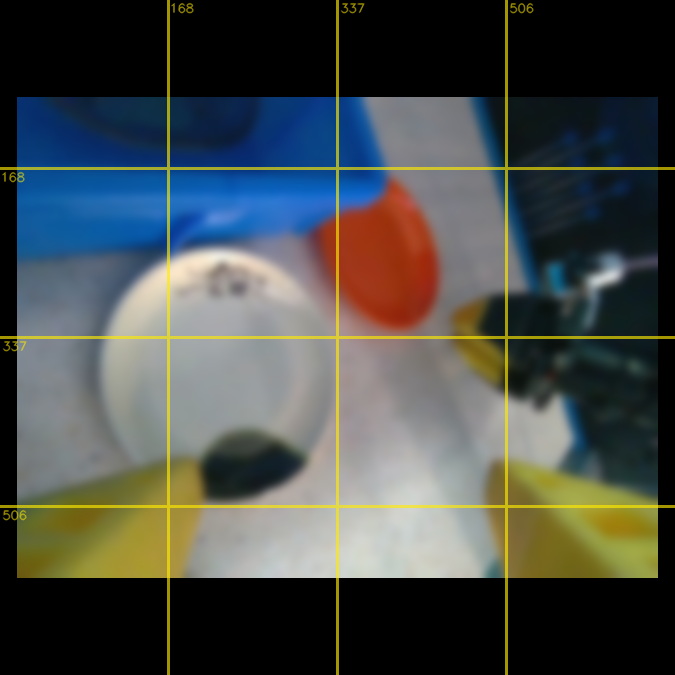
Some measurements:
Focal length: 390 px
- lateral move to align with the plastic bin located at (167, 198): 6 centimetres left
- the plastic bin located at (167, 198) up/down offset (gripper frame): 5 centimetres up
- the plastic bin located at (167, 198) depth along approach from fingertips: 8 centimetres
